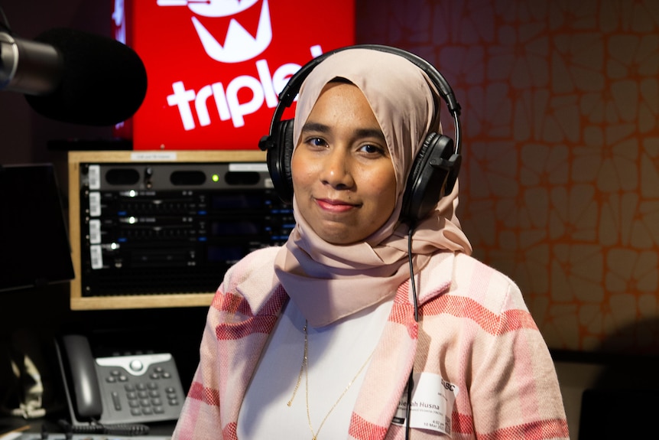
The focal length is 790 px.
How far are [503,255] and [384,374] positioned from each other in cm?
149

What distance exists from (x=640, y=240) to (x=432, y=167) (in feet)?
4.92

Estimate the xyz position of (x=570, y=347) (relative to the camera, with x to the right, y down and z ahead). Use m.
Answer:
(0.78, 0.42, 2.56)

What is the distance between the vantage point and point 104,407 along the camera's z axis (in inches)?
76.0

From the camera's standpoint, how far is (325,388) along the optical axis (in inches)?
48.4

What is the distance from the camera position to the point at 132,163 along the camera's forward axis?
193cm

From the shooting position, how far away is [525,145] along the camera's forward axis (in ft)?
8.27

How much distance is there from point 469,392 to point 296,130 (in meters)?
0.51

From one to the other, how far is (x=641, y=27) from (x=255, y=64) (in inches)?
49.4

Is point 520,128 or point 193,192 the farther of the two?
point 520,128

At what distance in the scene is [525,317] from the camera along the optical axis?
118 cm

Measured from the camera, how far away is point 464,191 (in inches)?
101

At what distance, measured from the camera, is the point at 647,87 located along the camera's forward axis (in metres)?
2.43

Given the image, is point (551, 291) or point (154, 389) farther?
point (551, 291)

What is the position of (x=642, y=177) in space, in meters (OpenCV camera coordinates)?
(0.98, -0.13, 2.46)

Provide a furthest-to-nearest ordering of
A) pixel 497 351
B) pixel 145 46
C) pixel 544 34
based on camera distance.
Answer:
pixel 544 34, pixel 145 46, pixel 497 351

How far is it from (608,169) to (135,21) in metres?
1.51

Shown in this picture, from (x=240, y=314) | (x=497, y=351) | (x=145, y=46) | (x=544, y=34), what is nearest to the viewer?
(x=497, y=351)

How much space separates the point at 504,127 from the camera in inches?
99.6

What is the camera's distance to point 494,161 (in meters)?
2.55

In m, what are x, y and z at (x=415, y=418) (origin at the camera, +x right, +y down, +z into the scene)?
(0.12, 0.29, 1.13)

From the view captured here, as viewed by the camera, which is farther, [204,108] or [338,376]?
[204,108]

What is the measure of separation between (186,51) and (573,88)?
1.25 meters
